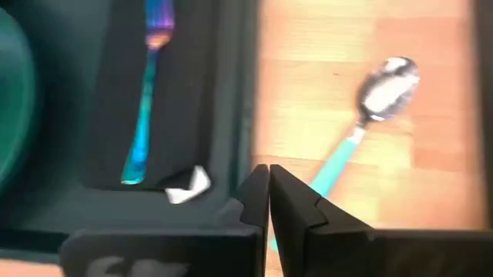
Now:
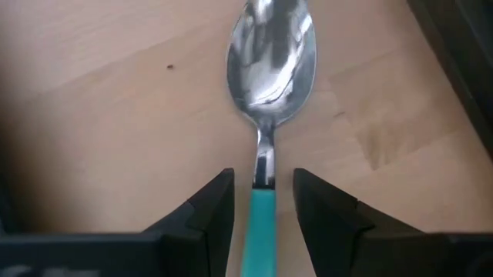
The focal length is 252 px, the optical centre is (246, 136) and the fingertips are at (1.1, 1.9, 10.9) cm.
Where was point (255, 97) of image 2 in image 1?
[367, 100]
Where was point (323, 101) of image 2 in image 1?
[402, 123]
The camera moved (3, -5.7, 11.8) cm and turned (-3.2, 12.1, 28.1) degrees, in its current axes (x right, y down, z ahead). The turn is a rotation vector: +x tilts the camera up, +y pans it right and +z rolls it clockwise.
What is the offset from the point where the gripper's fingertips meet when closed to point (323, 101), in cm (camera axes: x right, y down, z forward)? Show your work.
In image 1: (402, 123)
Lens distortion: small
Corrected for the turn = (402, 123) rotated by (3.2, -12.1, -28.1) degrees = (314, 57)
Shift in y = 57 - 101 = -44 px
Pixels from centre = 57 - 136 = -79 px
Depth = (focal length × move down - pixels from centre × move ahead) / shift = (252 × (-5.7) - (-79) × 11.8) / (-44) = (-1436.4 - (-932.2)) / (-44) = -504.2 / (-44) = 11.5 cm
Right of the camera = (x - centre x) × depth / focal length = (323 - 246) × 11.5 / 252 = 3.5 cm
Down from the camera = (y - centre y) × depth / focal length = (101 - 136) × 11.5 / 252 = -1.6 cm
From the fingertips = (right, down, depth) - fingertips = (3.5, -1.6, 11.5) - (1.1, 1.9, 10.9) = (2.4, -3.5, 0.6) cm
Between the fingers? no
